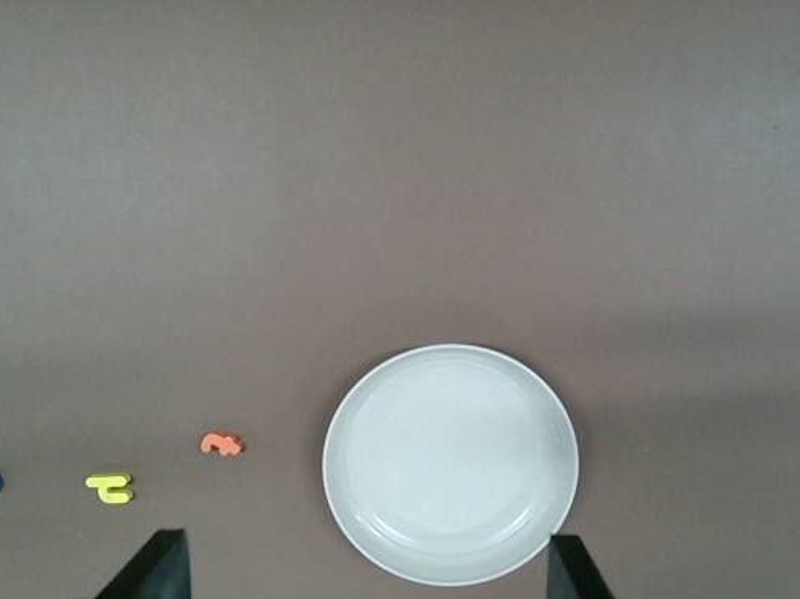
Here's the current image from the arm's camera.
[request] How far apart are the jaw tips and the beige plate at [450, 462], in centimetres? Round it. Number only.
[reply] 33
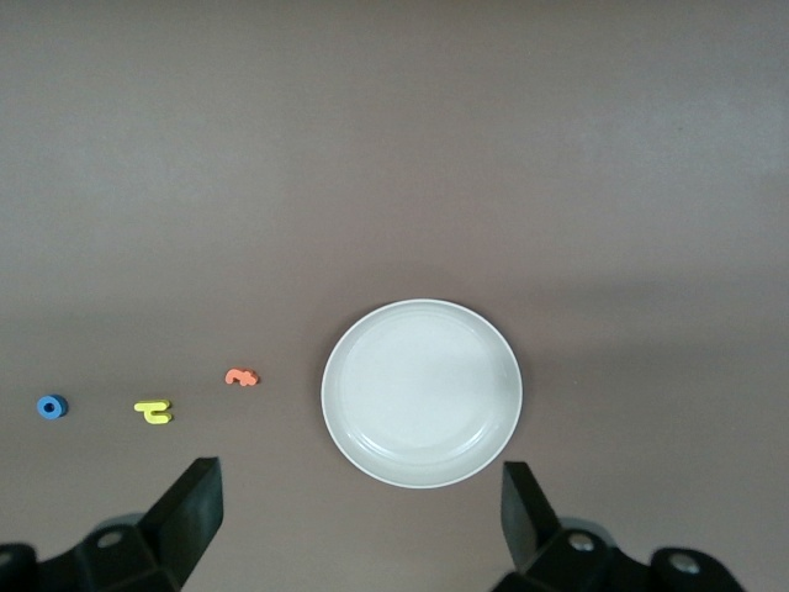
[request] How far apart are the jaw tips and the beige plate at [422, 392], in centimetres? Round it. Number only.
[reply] 33
